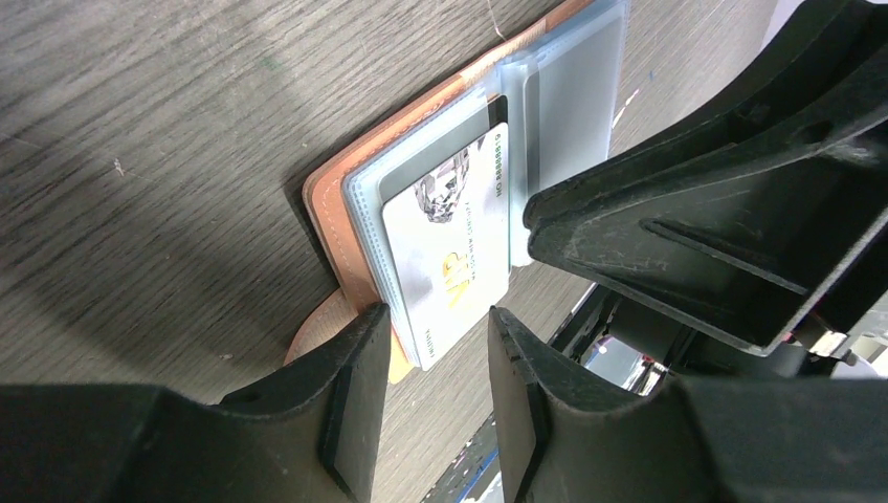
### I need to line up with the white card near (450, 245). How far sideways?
0.5 centimeters right.

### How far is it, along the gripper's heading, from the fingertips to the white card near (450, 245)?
1.7 centimeters.

